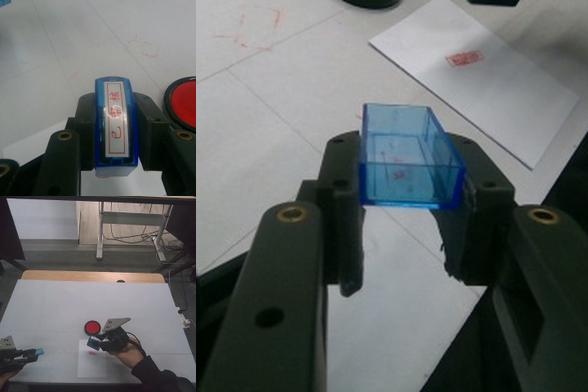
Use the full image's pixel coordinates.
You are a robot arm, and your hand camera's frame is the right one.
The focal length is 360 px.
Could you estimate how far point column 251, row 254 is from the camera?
6.3 centimeters

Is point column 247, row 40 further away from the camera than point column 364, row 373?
yes

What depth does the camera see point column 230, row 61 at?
21.6 centimeters

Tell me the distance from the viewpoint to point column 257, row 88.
21.2 centimeters

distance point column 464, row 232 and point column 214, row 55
20.4 centimeters

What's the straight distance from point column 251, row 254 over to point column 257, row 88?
17.6 centimeters

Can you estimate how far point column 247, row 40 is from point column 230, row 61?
2.3 centimeters

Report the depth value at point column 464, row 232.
9.0 centimeters

